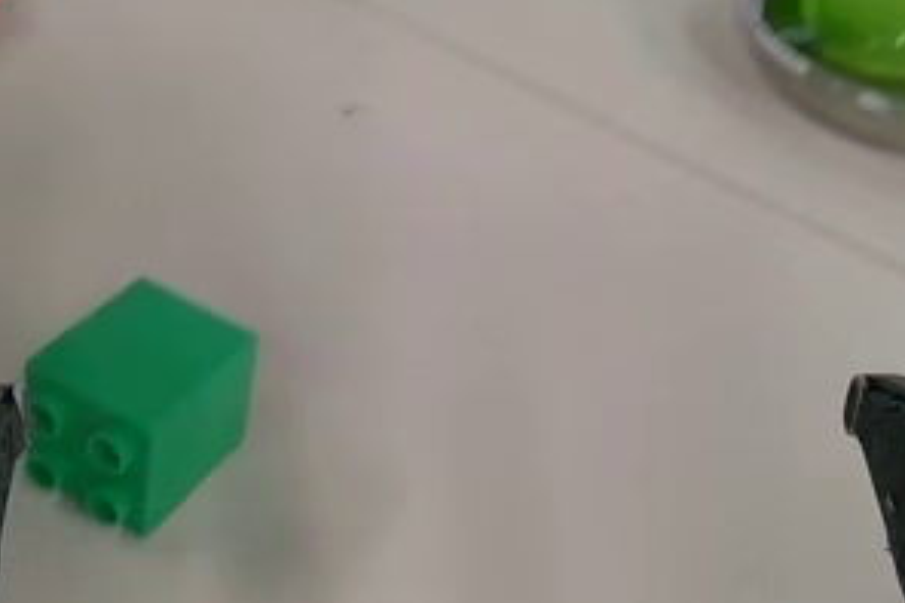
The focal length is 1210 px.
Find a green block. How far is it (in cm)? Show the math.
Pixel: (139, 405)
Opposite edges: (80, 509), (185, 298)
Apparent span = √((185 - 80)² + (509 - 298)²) = 236 px
Actual span ≈ 4.8 cm
Depth = focal length · actual span / apparent span = 1210 · 4.8 / 236 = 24.6 cm
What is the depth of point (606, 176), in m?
0.390
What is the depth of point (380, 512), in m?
0.260
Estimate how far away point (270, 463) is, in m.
0.266
